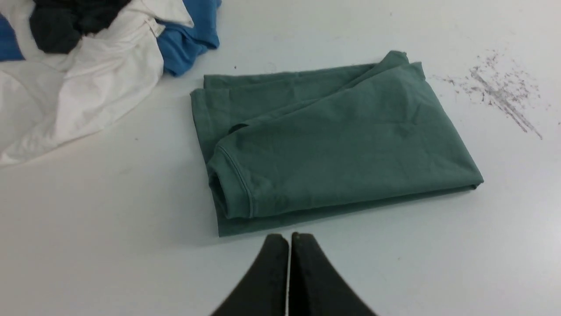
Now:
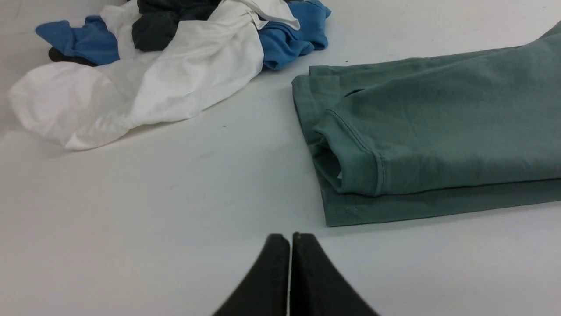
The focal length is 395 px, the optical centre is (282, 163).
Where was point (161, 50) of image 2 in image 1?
[66, 53]
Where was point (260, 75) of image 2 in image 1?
[162, 79]
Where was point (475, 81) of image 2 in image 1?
[320, 120]
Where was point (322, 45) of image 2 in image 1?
[215, 46]
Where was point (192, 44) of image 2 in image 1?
[98, 60]
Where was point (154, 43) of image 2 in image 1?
[59, 49]
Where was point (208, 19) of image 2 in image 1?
[110, 30]
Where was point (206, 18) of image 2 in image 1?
[106, 25]
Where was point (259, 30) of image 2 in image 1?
[158, 37]
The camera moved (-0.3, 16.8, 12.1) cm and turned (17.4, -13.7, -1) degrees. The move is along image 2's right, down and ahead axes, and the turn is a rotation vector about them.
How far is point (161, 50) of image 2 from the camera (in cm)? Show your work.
Same point in image 1: (66, 53)
Lens distortion: small
Without the rotation = (66, 53) rotated by (-17.4, 13.7, 1) degrees = (183, 178)
Shift in y = 178 - 50 = 128 px
Pixels from centre = 178 - 163 = 15 px
Depth = (focal length × move down - pixels from centre × move ahead) / shift = (395 × 16.8 - 15 × 12.1) / 128 = (6636 - 181.5) / 128 = 6454.5 / 128 = 50.4 cm
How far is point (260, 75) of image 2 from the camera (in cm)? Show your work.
Same point in image 1: (162, 79)
Lens distortion: small
Without the rotation = (162, 79) rotated by (-17.4, 13.7, 1) degrees = (262, 201)
Shift in y = 201 - 75 = 126 px
Pixels from centre = 201 - 163 = 38 px
Depth = (focal length × move down - pixels from centre × move ahead) / shift = (395 × 16.8 - 38 × 12.1) / 126 = (6636 - 459.8) / 126 = 6176.2 / 126 = 49.0 cm
